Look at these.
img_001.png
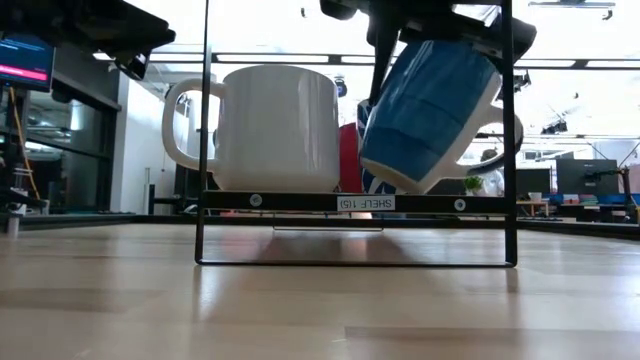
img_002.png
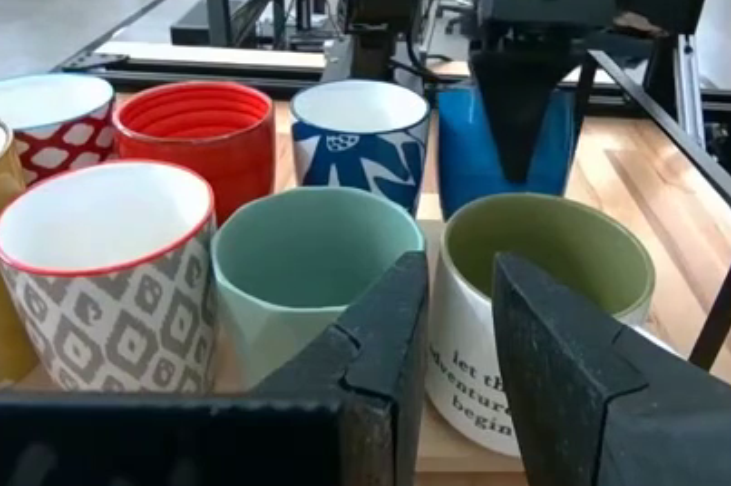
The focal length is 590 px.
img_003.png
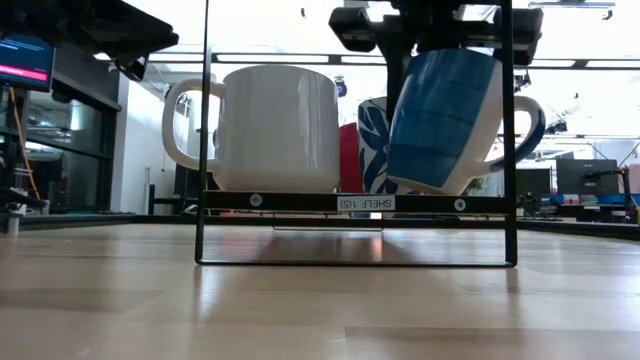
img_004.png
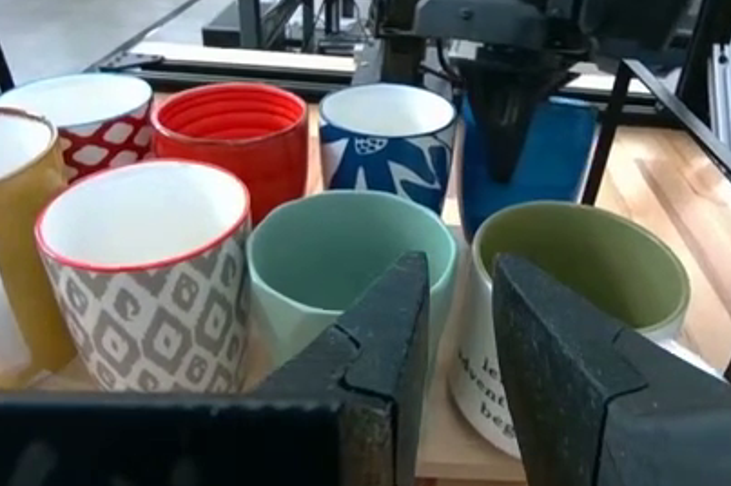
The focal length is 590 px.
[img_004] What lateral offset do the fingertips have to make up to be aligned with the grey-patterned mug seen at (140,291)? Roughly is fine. Left 11 cm.
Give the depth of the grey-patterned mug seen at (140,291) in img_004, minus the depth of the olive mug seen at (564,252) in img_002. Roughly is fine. -9 cm.
